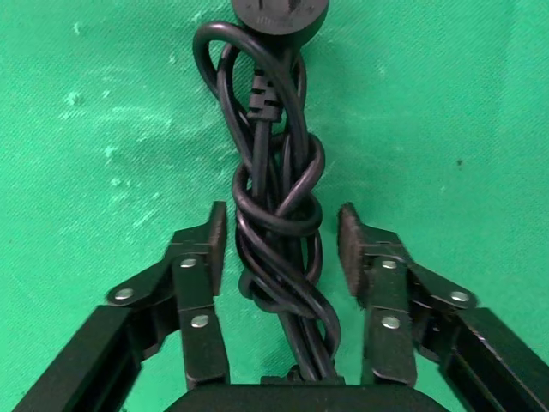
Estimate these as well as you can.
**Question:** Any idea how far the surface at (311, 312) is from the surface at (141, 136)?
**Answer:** Estimated: 10.9 cm.

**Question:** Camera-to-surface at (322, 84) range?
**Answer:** Close to 16.6 cm.

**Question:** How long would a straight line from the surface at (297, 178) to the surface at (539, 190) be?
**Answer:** Around 11.7 cm, point to point.

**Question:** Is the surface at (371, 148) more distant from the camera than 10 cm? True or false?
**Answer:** True.

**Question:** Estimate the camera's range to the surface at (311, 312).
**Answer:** Roughly 15.9 cm from the viewpoint.

